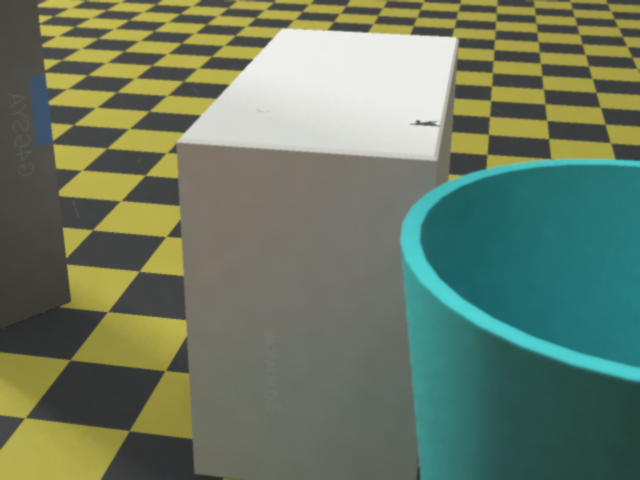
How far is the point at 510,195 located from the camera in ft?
0.586

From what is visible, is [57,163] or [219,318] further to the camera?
[57,163]

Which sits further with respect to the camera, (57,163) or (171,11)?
(171,11)

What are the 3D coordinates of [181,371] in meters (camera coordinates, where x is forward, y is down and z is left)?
(0.288, 0.040, 0.042)

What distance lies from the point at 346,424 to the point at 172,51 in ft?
1.499

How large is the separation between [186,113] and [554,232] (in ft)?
1.179

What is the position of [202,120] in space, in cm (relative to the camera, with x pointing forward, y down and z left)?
(21.7, -2.7, 2.7)

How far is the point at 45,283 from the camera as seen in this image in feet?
1.032

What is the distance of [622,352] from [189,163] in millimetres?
99

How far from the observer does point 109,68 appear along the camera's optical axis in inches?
23.56

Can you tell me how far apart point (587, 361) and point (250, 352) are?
0.389 feet

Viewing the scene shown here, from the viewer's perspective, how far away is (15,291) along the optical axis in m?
0.307

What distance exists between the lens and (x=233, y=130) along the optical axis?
0.691 ft

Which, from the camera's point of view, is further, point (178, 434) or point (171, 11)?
point (171, 11)

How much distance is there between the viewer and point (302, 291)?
216mm

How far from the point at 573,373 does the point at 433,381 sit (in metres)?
0.029

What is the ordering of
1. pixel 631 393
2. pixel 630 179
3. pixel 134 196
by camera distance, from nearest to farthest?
pixel 631 393, pixel 630 179, pixel 134 196

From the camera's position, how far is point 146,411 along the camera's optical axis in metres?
0.269

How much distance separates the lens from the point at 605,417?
0.119m

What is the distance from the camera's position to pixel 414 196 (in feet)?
0.660

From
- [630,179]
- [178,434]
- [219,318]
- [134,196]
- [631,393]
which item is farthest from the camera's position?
[134,196]

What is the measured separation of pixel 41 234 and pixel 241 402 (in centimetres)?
11.2

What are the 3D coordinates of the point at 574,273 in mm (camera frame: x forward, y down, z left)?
(187, 7, -50)
